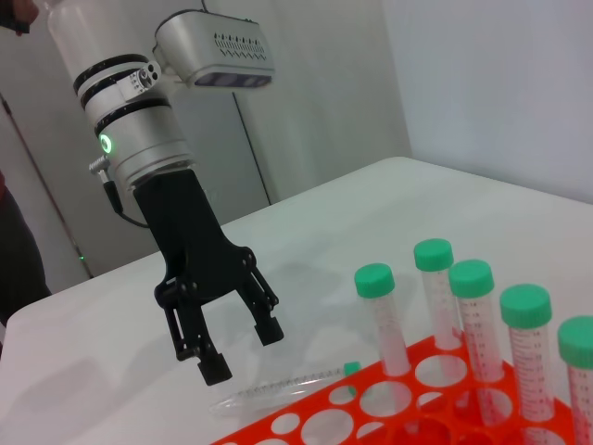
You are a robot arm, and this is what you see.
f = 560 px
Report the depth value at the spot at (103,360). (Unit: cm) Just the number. 55.9
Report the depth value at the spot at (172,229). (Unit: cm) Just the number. 37.7
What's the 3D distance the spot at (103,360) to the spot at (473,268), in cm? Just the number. 41.2
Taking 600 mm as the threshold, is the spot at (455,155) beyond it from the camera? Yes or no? yes
